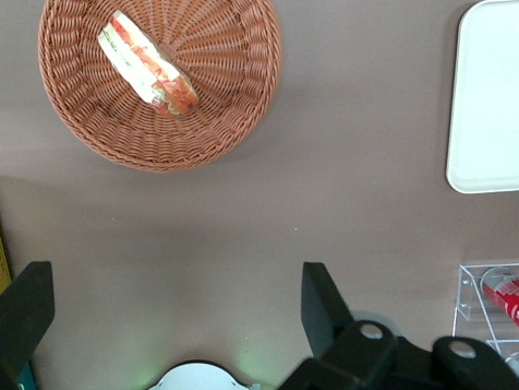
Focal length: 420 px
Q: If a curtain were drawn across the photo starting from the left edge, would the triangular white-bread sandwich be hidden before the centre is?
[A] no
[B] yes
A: B
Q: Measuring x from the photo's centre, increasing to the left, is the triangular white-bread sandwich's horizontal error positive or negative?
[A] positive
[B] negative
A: A
